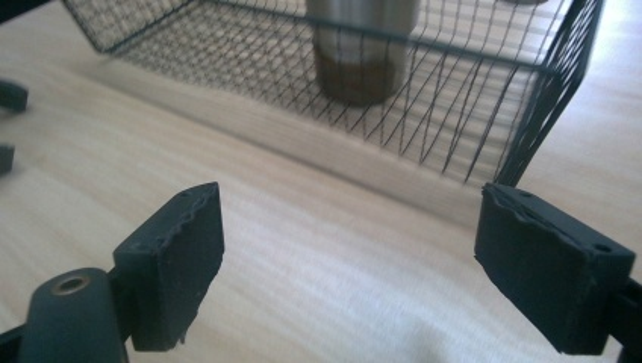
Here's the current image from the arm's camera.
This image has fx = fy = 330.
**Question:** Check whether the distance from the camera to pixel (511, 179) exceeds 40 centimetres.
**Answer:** nope

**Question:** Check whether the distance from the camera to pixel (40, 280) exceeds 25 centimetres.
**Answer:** nope

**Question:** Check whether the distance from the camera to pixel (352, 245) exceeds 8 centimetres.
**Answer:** yep

